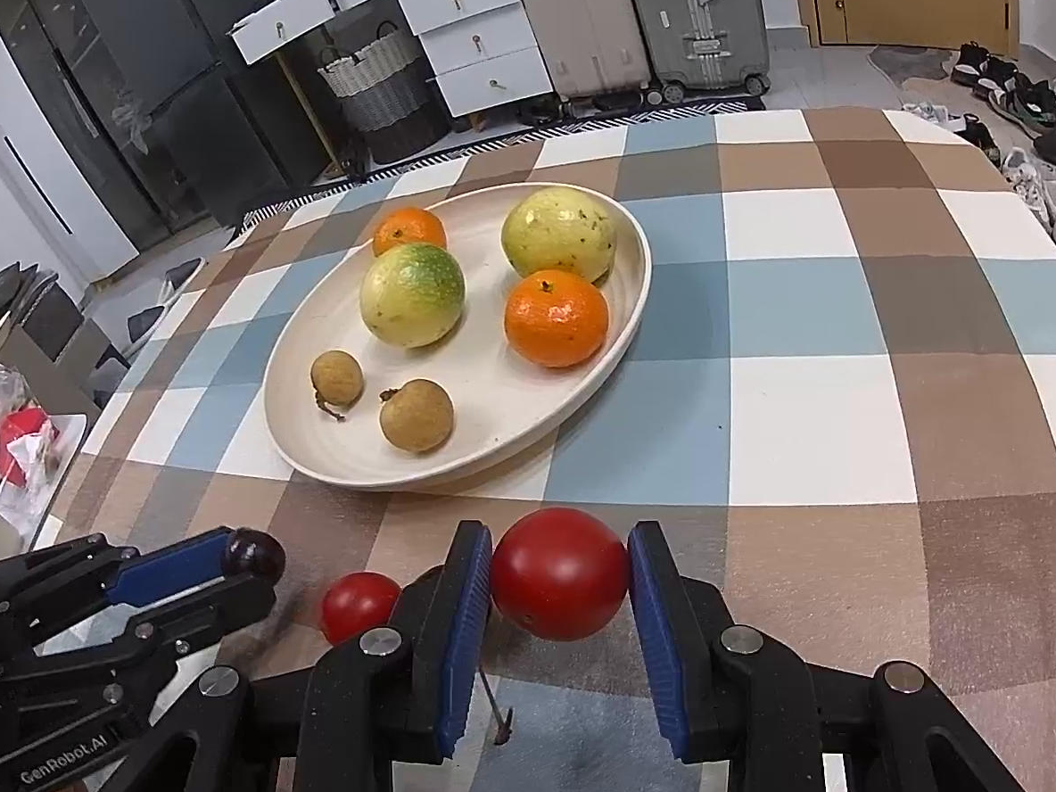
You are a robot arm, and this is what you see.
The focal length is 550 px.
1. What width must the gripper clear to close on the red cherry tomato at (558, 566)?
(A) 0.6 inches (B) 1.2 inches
B
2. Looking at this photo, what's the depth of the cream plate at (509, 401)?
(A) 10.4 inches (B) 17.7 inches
A
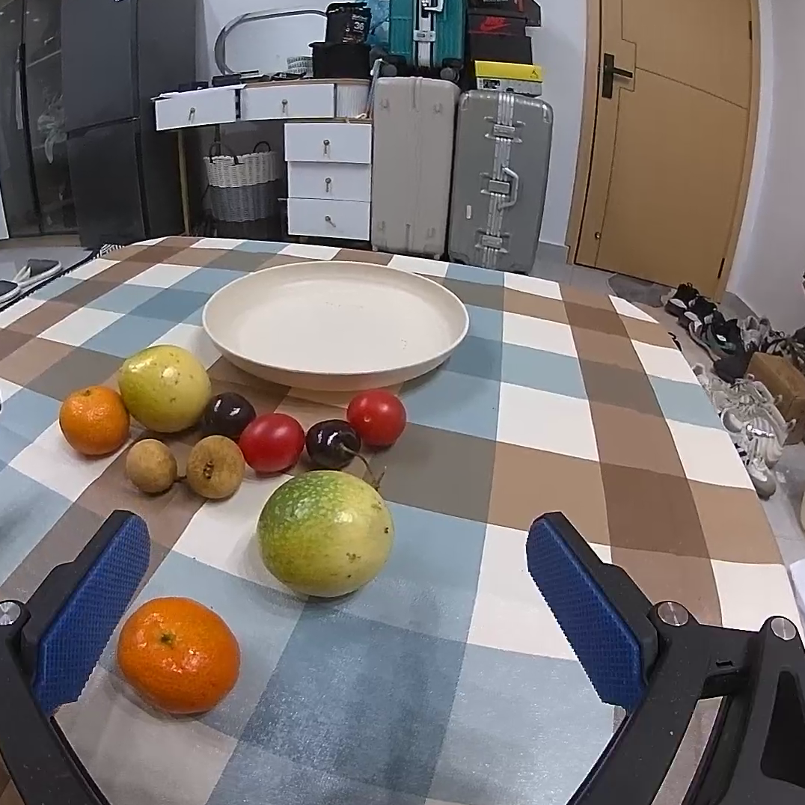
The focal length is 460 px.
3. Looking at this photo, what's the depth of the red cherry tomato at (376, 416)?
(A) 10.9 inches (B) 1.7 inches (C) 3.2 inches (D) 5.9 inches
A
